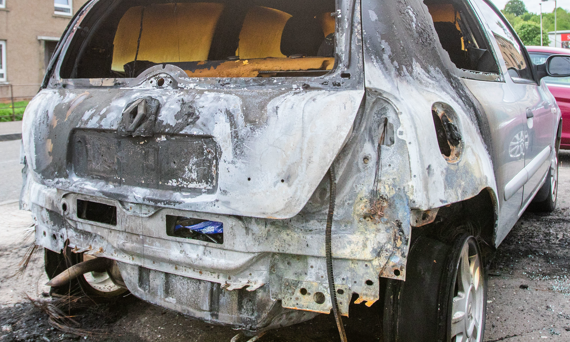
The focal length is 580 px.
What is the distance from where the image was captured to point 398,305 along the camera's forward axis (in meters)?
2.11

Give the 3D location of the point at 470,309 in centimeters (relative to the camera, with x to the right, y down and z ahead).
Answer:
(74, 54, 242)

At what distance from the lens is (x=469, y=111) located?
7.62 feet

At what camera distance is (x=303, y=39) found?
3.15 meters

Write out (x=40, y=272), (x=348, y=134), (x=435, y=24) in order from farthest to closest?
(x=40, y=272), (x=435, y=24), (x=348, y=134)

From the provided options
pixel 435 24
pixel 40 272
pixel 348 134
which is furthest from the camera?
pixel 40 272

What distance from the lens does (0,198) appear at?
617 centimetres

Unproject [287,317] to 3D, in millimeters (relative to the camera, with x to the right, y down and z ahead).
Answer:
(8, 510, 2135)

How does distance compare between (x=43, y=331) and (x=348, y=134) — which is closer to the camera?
(x=348, y=134)

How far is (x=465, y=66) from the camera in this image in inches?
118

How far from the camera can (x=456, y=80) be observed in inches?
93.1

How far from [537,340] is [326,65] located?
1.62 metres

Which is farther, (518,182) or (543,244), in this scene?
(543,244)

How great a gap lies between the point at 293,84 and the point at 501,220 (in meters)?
1.37

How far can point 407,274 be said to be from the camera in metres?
2.12

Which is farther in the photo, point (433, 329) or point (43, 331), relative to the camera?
point (43, 331)

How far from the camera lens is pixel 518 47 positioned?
14.0ft

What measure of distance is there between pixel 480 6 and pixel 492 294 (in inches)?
66.8

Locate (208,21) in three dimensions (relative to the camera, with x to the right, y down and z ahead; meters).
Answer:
(-0.44, -0.85, 3.22)

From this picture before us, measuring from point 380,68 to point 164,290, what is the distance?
44.6 inches

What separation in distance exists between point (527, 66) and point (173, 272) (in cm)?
317

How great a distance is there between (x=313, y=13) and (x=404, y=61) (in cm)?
152

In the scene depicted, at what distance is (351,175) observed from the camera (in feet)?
6.29
